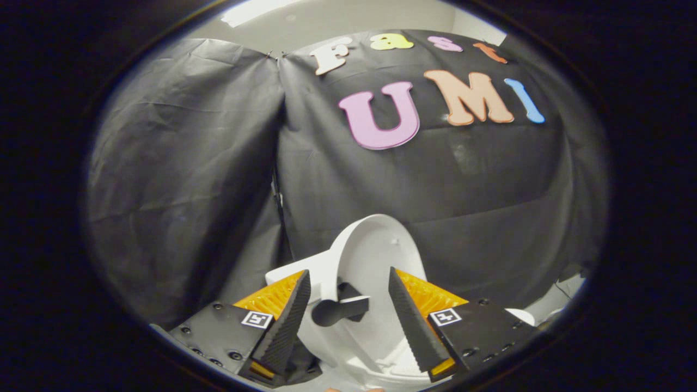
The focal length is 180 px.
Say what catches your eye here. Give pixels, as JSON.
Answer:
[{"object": "dark handle", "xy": [341, 311]}, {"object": "black cloth wall", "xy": [190, 163]}, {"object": "white toilet lid", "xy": [376, 250]}]

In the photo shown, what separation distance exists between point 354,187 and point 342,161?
0.418 feet

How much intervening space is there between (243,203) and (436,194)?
26.96 inches

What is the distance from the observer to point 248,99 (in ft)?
1.77

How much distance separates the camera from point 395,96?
0.56m

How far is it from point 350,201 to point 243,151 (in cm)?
46.2

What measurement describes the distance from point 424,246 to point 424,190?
243mm

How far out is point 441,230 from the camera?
1.951 ft

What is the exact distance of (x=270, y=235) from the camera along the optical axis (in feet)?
2.05

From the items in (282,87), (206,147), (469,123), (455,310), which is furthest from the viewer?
(282,87)

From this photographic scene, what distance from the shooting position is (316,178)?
0.70 metres

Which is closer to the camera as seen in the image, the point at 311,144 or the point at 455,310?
the point at 455,310

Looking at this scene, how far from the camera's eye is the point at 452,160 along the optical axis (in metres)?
0.56

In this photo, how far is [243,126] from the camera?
1.717ft

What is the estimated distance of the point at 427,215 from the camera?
0.61 m

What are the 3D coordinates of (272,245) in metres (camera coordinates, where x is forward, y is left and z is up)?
(0.610, 0.302, -0.185)

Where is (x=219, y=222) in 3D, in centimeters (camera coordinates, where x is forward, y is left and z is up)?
(42.7, 40.2, -6.7)

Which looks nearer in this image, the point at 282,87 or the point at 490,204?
the point at 490,204
